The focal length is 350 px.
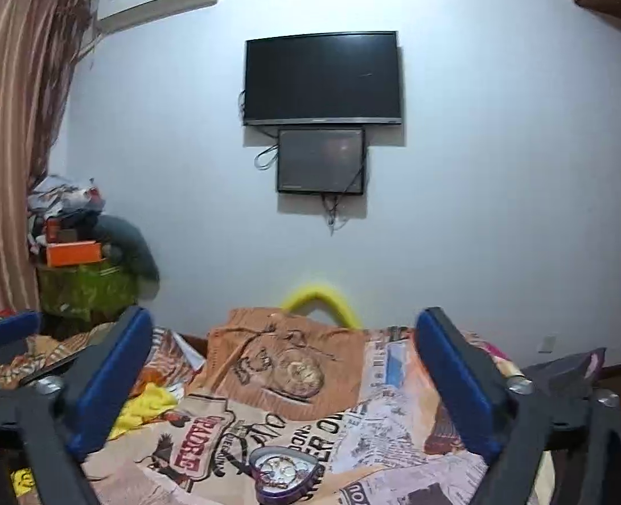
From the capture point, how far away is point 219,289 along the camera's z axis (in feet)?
5.84

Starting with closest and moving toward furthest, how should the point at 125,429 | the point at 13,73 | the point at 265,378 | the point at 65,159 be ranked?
1. the point at 125,429
2. the point at 265,378
3. the point at 13,73
4. the point at 65,159

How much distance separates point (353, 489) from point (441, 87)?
156.1cm

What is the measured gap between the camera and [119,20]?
1.58 m

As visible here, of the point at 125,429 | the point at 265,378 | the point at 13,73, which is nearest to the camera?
the point at 125,429

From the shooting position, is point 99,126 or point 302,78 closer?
point 302,78

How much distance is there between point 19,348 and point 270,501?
1.06 meters

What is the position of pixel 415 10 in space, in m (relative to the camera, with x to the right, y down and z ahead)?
(0.541, -1.143, 1.350)

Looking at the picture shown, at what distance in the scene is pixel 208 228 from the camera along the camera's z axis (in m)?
1.74

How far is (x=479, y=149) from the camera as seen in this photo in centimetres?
141.7

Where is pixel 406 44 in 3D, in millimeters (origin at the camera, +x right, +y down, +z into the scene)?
(473, -954, 1396)

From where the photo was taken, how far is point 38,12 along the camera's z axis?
1.29m

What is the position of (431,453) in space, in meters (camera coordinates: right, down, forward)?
(0.204, 0.335, 0.490)

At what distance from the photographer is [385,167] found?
152.0cm

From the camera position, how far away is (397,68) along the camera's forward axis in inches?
53.68

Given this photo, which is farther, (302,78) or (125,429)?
(302,78)

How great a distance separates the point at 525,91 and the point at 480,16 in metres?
0.43

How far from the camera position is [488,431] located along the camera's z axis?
0.09 metres

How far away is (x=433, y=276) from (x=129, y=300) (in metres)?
1.61

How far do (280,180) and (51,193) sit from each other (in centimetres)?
135.1

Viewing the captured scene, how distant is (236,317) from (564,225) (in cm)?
152.8

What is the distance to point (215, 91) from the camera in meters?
1.62

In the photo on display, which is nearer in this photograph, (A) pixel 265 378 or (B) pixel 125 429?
(B) pixel 125 429
